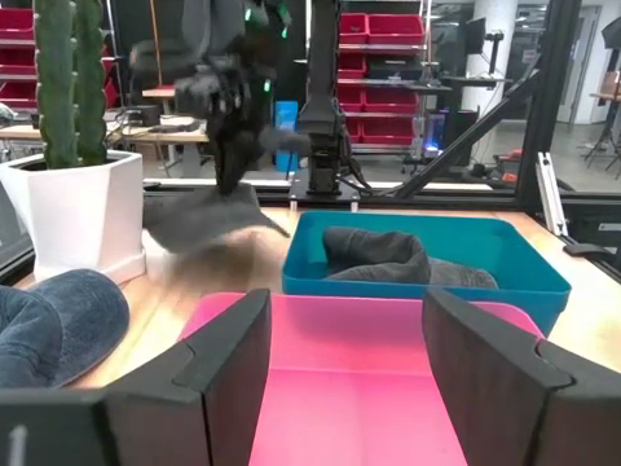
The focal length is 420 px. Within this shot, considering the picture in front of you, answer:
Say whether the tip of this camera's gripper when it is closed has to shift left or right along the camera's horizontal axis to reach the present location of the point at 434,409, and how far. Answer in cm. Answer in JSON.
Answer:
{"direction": "right", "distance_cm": 8.4}

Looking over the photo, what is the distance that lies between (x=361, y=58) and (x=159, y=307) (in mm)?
4151

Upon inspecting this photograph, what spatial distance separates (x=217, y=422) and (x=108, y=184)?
436mm

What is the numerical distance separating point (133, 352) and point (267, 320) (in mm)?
330

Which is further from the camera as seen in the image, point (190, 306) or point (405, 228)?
point (405, 228)

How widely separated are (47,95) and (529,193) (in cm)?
73.9

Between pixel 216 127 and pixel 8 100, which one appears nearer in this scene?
pixel 216 127

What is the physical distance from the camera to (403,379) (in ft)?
1.141

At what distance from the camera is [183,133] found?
1.986 m

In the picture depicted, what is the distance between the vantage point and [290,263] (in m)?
0.414

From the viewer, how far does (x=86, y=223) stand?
44.6 centimetres

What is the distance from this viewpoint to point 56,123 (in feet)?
1.430

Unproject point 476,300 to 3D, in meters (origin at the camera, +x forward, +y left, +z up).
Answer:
(0.342, -0.136, -0.056)

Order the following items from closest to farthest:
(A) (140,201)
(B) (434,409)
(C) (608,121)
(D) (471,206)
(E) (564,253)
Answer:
1. (B) (434,409)
2. (A) (140,201)
3. (E) (564,253)
4. (D) (471,206)
5. (C) (608,121)

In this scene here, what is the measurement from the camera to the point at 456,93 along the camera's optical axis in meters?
4.389

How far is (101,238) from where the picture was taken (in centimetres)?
45.7

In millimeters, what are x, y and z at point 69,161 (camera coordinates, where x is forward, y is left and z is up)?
(451, 261, 78)

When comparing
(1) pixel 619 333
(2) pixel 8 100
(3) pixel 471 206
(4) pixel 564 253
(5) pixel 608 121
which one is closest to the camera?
(1) pixel 619 333

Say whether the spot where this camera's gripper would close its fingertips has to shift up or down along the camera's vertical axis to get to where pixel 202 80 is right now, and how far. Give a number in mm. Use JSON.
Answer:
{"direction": "up", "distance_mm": 171}

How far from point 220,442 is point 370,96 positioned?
16.068 ft

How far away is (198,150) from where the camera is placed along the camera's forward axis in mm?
2349

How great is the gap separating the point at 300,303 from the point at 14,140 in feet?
7.732

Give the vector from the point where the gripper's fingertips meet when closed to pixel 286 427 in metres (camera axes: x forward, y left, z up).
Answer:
(0.190, 0.028, -0.120)

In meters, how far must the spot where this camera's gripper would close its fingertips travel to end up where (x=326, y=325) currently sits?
0.242

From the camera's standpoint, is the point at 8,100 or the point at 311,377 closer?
the point at 311,377

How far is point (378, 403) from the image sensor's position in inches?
12.75

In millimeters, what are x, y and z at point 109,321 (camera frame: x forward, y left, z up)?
(390, 188, -83)
